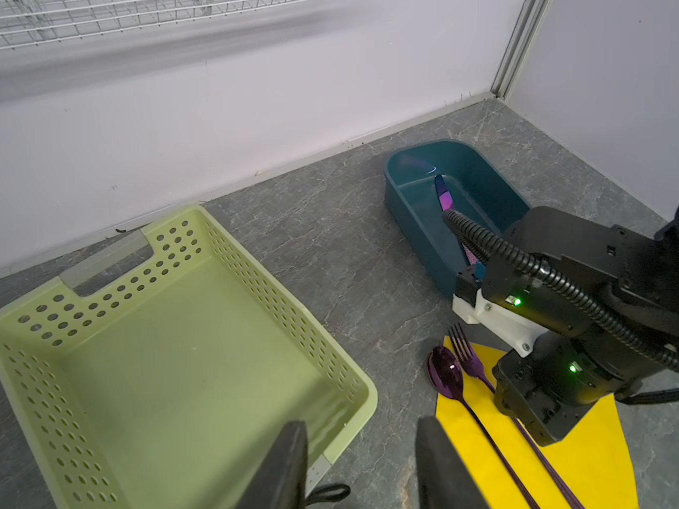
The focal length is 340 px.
<question>Lateral offset direction of the dark spoon at (441, 363) relative to the TCP: left or right?</question>
<answer>Right</answer>
<question>How far is it from the fingertips to the green basket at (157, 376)?</question>
<answer>345mm</answer>
<question>Is the dark spoon at (441, 363) still farther away than 440mm along the line the tool tip is pointing? (yes/no)</question>
<answer>No</answer>
